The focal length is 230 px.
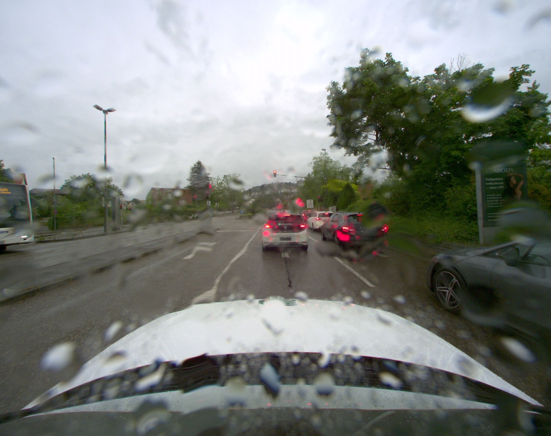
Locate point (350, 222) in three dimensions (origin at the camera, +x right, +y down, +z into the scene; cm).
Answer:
(266, 14, 822)

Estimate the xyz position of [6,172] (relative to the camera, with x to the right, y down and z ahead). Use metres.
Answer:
(-35.94, -5.99, 30.50)

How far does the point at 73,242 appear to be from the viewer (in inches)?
521

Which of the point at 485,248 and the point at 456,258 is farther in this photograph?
the point at 456,258

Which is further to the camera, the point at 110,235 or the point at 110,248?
the point at 110,235

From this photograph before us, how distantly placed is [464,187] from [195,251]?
1094 cm

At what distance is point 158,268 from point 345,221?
240 inches

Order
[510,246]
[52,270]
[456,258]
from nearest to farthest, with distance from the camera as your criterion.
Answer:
[510,246] → [456,258] → [52,270]

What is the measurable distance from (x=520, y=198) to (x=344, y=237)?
547 cm

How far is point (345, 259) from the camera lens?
7.50 meters

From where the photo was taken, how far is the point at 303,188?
59.1m

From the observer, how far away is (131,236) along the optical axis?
49.6 feet

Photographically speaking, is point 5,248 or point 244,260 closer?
point 244,260

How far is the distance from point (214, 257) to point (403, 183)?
11394mm

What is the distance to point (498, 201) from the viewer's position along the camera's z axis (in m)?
7.27

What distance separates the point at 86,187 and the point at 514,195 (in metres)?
87.3

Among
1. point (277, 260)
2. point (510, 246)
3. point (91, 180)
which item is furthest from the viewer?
point (91, 180)

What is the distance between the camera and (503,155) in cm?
1033

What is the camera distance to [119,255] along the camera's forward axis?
295 inches

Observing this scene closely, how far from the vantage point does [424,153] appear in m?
12.0

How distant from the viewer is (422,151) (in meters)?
12.1

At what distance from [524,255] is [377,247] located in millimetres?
5822

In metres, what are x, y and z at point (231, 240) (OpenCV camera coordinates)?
(-2.31, 1.13, 12.16)
